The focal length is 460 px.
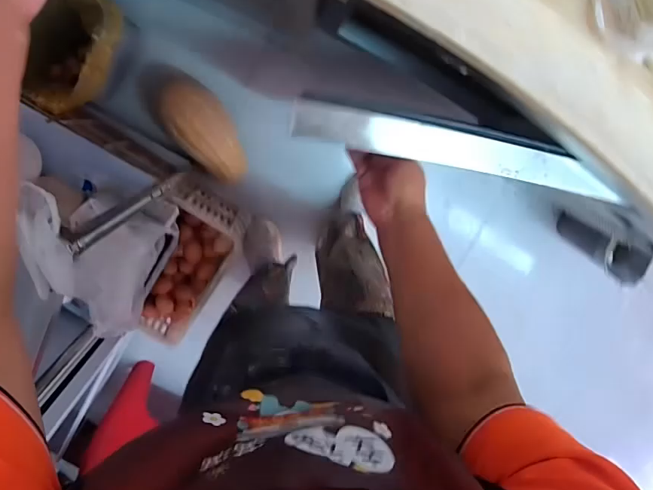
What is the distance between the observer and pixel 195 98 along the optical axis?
3.605 ft

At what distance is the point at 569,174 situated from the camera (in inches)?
21.56

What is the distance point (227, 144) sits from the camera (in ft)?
3.624

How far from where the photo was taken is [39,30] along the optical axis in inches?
31.88

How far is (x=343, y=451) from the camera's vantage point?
0.264 meters

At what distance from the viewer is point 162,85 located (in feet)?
3.650

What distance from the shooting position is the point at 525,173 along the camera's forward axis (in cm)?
54.5

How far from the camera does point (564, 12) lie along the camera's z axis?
388mm

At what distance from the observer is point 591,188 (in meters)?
0.556

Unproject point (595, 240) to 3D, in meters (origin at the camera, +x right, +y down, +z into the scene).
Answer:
(0.756, 0.012, 1.130)
